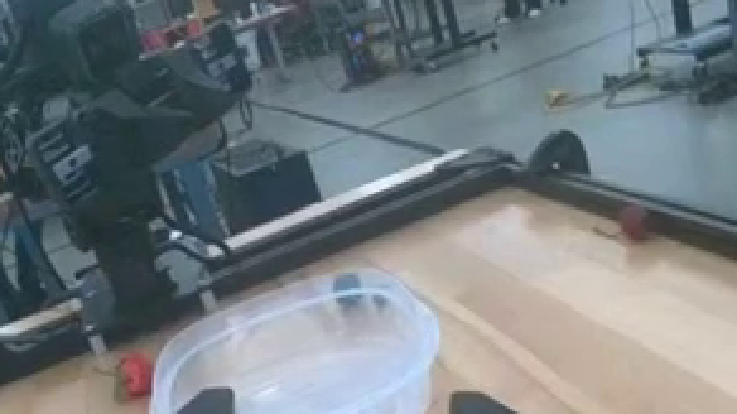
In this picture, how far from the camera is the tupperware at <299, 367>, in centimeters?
52.6
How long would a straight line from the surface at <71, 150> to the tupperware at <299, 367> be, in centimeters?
22.7
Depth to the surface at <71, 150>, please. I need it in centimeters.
57.4
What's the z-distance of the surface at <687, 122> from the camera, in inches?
136.8
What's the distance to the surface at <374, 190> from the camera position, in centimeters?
84.1
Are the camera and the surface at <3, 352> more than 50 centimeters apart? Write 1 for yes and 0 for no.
1
